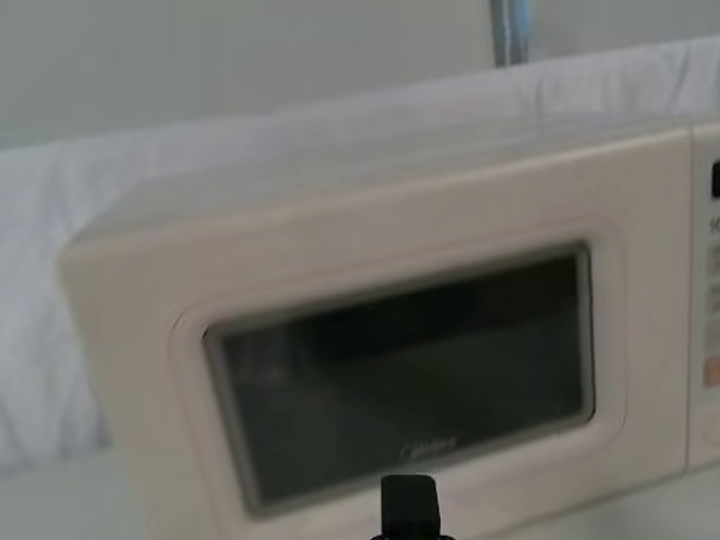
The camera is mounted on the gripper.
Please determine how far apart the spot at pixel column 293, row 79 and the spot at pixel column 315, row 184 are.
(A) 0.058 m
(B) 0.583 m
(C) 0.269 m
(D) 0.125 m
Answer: B
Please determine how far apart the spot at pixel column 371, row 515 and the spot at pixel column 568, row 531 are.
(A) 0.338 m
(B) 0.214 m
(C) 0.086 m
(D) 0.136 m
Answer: D
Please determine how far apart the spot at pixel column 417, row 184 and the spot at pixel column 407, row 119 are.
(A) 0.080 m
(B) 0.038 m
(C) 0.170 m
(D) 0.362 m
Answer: D
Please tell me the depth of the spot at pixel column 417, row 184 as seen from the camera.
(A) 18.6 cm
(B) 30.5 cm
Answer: B
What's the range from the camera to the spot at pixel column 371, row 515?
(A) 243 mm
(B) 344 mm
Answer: B
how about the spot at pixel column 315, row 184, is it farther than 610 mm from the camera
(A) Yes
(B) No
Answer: B
